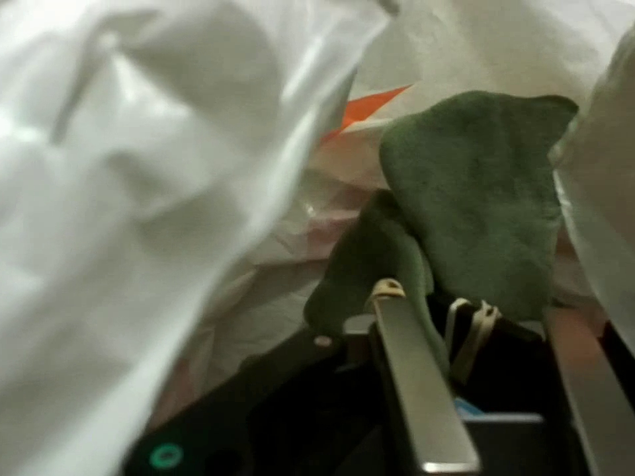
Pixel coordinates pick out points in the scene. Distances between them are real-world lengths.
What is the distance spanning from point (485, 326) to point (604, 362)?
3.1 centimetres

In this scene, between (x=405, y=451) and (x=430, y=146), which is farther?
(x=430, y=146)

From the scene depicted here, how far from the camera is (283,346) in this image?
0.116 metres

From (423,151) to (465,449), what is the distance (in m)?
0.104

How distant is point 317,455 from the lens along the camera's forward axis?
4.38 inches

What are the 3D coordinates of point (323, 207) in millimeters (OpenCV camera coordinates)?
(2, -12, 191)

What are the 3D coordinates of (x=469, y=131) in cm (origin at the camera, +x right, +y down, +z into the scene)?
(4.9, -3.4, 15.5)

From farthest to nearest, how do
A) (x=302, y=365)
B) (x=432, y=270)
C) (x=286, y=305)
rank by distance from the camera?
(x=286, y=305), (x=432, y=270), (x=302, y=365)

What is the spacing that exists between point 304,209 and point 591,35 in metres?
0.122

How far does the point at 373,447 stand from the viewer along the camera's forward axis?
0.085 metres

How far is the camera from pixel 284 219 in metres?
0.193

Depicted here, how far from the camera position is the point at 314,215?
19.1 cm

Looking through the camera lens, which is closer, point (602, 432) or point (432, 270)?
point (602, 432)

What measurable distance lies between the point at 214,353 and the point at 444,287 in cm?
10.0

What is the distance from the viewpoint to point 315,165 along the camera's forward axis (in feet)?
0.628

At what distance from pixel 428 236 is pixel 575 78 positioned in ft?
0.273

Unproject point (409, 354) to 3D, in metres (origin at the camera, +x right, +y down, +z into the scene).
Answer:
(0.020, 0.025, 0.105)

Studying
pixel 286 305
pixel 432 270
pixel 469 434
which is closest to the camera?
pixel 469 434

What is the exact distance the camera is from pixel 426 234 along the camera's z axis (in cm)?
15.2

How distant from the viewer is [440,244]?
0.493 feet

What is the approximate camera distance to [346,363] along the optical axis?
0.117 meters

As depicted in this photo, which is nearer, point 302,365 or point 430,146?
point 302,365
